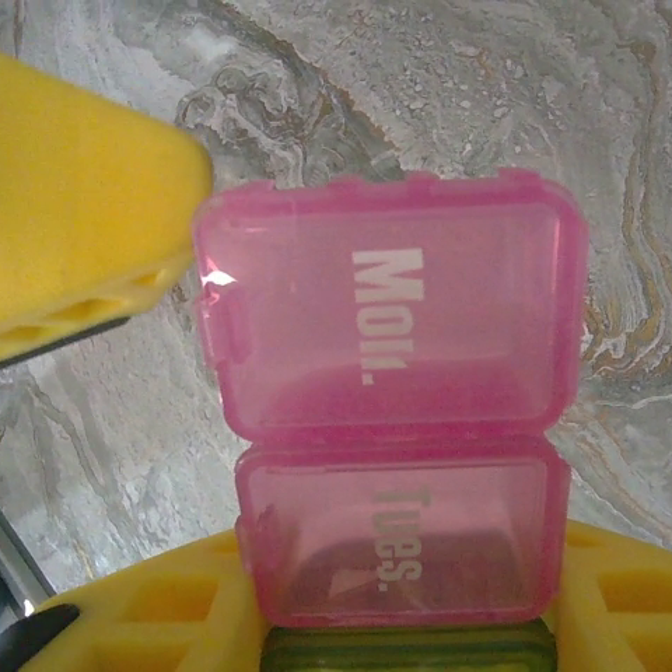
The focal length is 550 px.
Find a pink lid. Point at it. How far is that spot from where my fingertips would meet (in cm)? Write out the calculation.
Where the fingertips would meet: pixel (407, 543), depth ~ 9.3 cm
Pink lid: pixel (403, 532), depth ~ 6.6 cm
Forward = object depth - fingertip depth = 6.6 - 9.3 = -2.7 cm
Right of the fingertips ~ -0.1 cm
Down from the fingertips ~ -1.2 cm
Distance = sqrt(forward**2 + right**2 + down**2) = sqrt((-2.7)**2 + (-0.1)**2 + (-1.2)**2) = 3.0 cm
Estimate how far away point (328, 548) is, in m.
0.066
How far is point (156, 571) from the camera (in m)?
0.072
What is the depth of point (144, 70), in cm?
31.6
